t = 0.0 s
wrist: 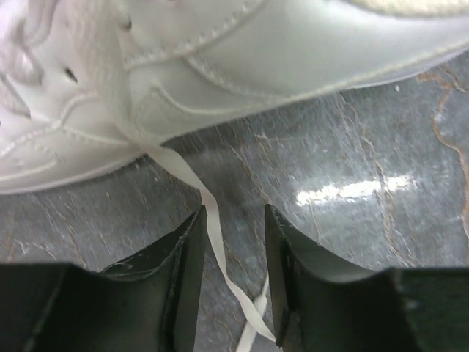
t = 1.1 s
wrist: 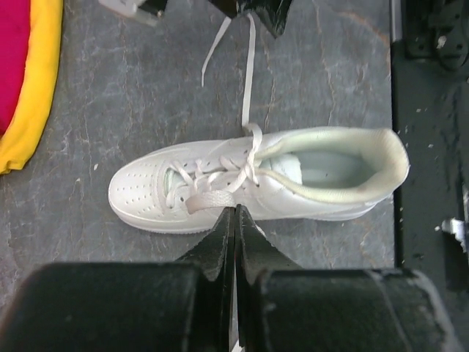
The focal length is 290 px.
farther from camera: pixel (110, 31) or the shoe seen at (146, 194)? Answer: Looks like pixel (110, 31).
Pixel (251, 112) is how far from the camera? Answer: Pixel (251, 112) sits about 34.7 cm away.
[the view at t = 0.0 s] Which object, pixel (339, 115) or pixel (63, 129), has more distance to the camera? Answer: The more distant is pixel (339, 115).
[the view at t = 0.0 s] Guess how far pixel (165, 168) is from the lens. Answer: I'd estimate 16.4 cm.
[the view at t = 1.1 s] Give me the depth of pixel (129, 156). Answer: 35.6 cm.
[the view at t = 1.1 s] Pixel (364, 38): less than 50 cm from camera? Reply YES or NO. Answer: YES
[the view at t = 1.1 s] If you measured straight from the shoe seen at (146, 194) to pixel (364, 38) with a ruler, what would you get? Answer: I'd say 31.6 cm.
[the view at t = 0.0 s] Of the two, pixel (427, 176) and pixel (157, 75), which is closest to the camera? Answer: Pixel (157, 75), it seems.
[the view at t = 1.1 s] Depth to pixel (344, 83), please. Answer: That's 34.0 cm.
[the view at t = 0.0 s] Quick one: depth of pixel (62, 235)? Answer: About 17.7 cm from the camera.
